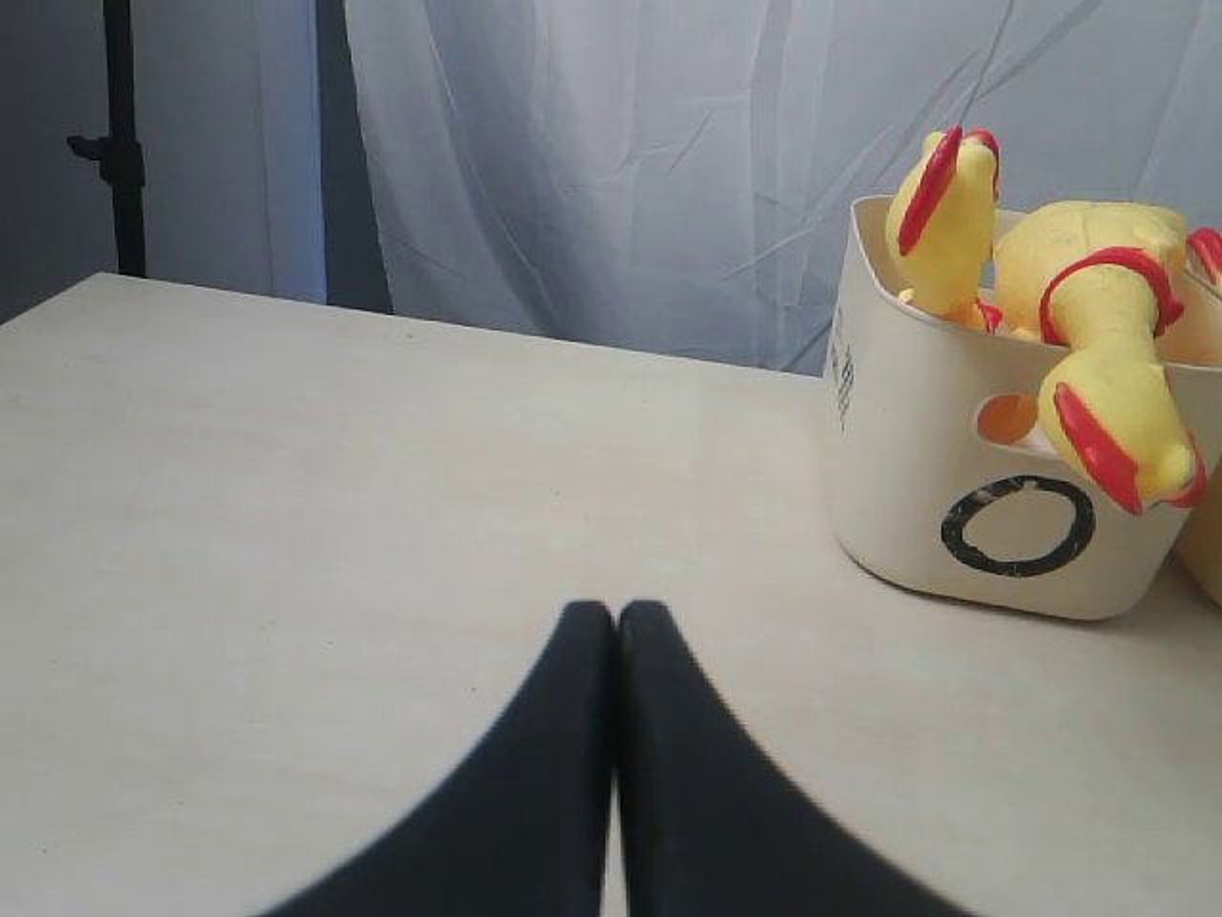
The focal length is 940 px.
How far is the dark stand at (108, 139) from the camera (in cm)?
75.8
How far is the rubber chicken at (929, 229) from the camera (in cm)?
34.5
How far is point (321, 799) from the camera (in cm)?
32.8
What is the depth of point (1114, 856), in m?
0.34
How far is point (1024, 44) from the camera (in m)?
0.70
